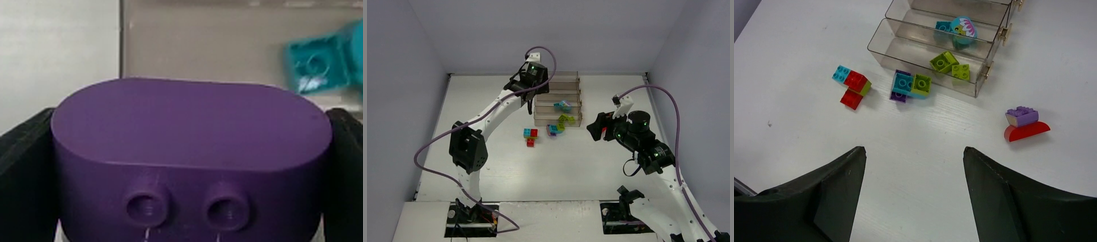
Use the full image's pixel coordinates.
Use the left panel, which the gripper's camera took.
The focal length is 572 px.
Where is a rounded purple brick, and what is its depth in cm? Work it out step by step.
Position in the image: (185, 139)
Edges: (58, 178), (323, 192)
Size in the image = √((323 - 58)² + (192 - 178)²) = 265 px
Physical size ≈ 5.4 cm
Distance from the camera = focal length · physical size / size in the image = 572 · 5.4 / 265 = 11.7 cm
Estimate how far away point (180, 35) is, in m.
0.345
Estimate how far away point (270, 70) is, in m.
0.350
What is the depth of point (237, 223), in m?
0.106
